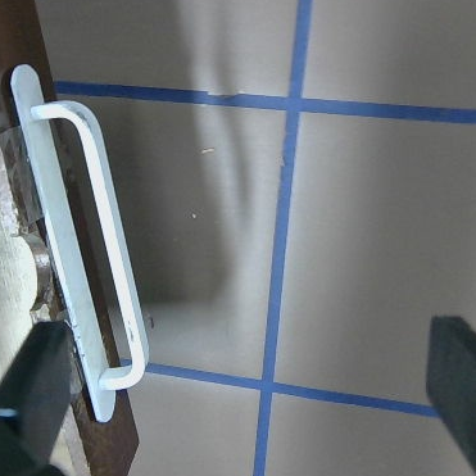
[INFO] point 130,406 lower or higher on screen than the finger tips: Lower
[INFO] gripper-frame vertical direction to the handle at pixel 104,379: Down
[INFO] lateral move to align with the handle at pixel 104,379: Left: 7.0 cm
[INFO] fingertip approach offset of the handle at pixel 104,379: 15.6 cm
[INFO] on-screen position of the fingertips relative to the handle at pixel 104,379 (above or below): Above
